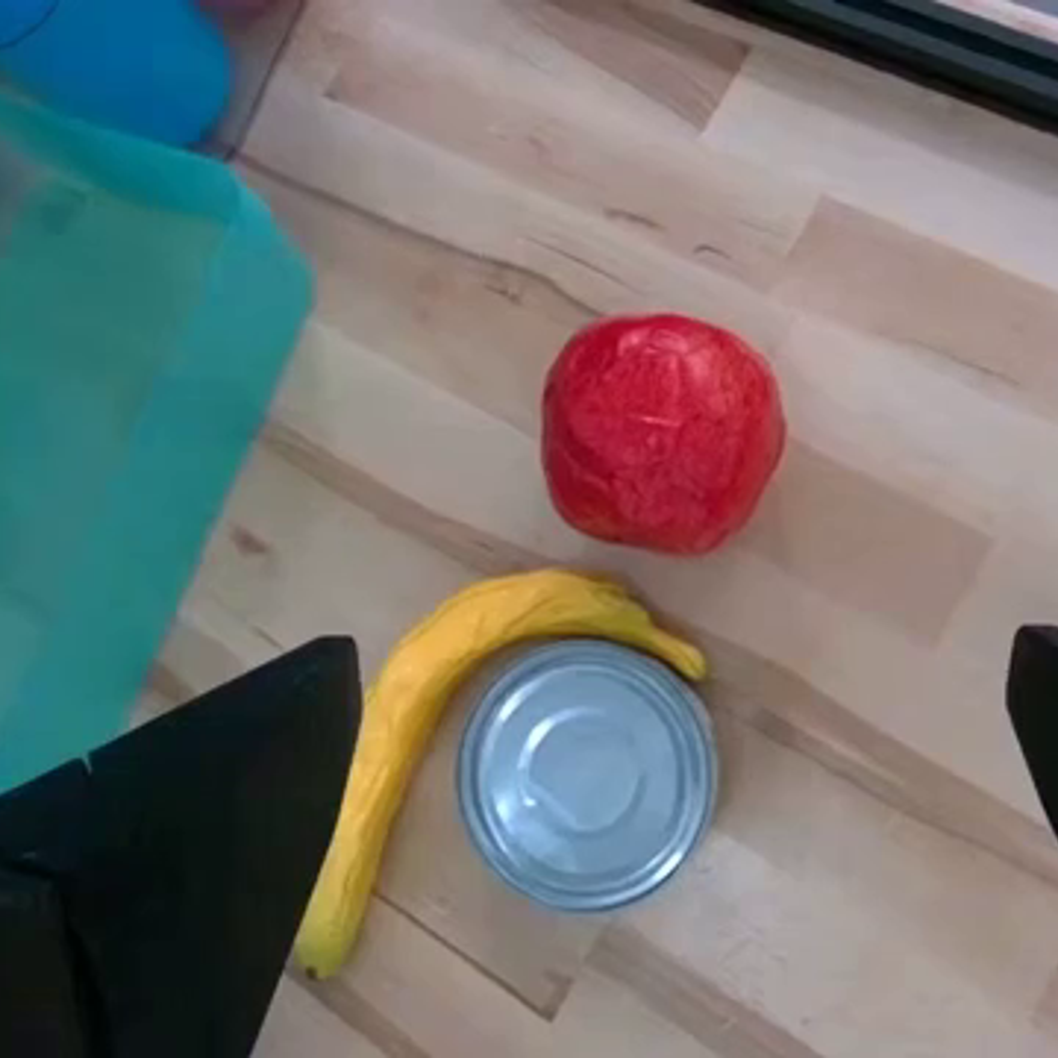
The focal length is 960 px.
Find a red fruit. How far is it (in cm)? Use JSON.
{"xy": [665, 424], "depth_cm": 27.6}
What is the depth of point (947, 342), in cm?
33.6
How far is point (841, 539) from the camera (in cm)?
33.3
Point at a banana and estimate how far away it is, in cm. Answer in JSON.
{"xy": [542, 603], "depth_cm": 32.3}
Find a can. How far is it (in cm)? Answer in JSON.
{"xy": [586, 745], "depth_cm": 31.3}
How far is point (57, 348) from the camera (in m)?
0.42
